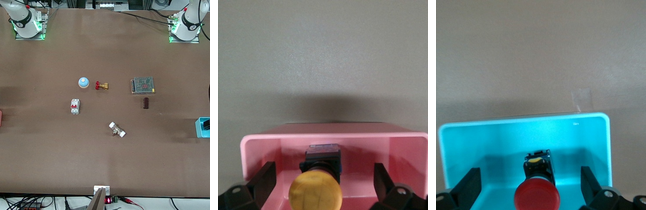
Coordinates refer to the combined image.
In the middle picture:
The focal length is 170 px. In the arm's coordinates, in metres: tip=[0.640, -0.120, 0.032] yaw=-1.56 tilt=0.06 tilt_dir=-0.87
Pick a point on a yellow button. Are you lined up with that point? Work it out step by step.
Yellow button: pixel (316, 190)
Spot straight below the gripper: (326, 167)
Error right in the image: about -0.006 m
Error up in the image: about 0.005 m (as if seen from straight overhead; perspective puts the point's pixel below the landing spot)
Image right, in the arm's axes = (cos(yaw), sin(yaw)) = (cos(-1.56), sin(-1.56)) = (0.011, -1.000)
Image up, in the arm's axes = (-sin(yaw), cos(yaw)) = (1.000, 0.011)
Move = error right * image right + error up * image up = -0.006 * (0.011, -1.000) + 0.005 * (1.000, 0.011) = (0.005, 0.006) m
New position = tip + move = (0.640, -0.120) + (0.005, 0.006) = (0.645, -0.114) m
Length of the move = sqrt(0.005^2 + 0.006^2) = 0.008 m
Lined up (within 0.02 m)? 0.008 < 0.02, so yes
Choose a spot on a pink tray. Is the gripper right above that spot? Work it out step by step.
Pink tray: pixel (336, 136)
Spot straight below the gripper: (326, 167)
Error right in the image: about 0.009 m
Error up in the image: about 0.039 m
Image right, in the arm's axes = (cos(yaw), sin(yaw)) = (cos(-1.56), sin(-1.56)) = (0.011, -1.000)
Image up, in the arm's axes = (-sin(yaw), cos(yaw)) = (1.000, 0.011)
Move = error right * image right + error up * image up = 0.009 * (0.011, -1.000) + 0.039 * (1.000, 0.011) = (0.039, -0.009) m
New position = tip + move = (0.640, -0.120) + (0.039, -0.009) = (0.679, -0.129) m
Length of the move = sqrt(0.039^2 + (-0.009)^2) = 0.040 m
Lined up (within 0.02 m)? 0.040 >= 0.02, so no
